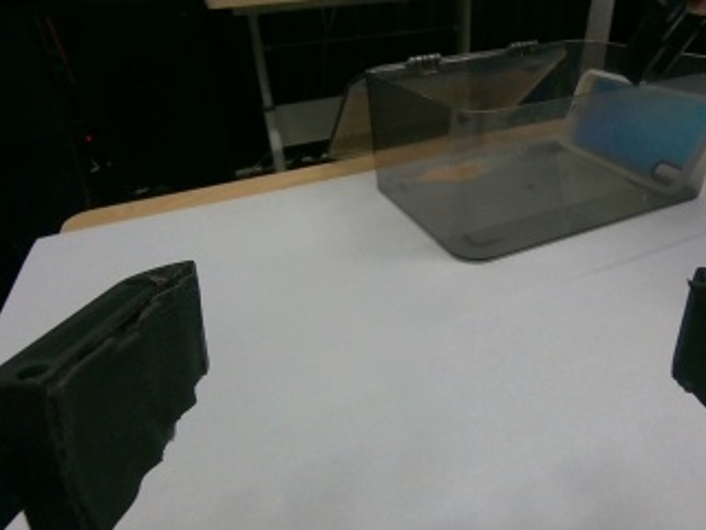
Pixel (610,155) from pixel (40,40), distance (inches)? Digits only.
=> 58.5
Distance to pixel (40,40) exceeds distance to pixel (36,263) by how much (inches)? Digits only.
=> 36.6
Work out how far pixel (36,263) is from pixel (700,460). (in inches) Digits only.
=> 16.8
Pixel (610,155) is how far from the camera (inches)? Digits only.
=> 11.8
depth check: pixel (254,60) beyond pixel (700,460)?
=> yes
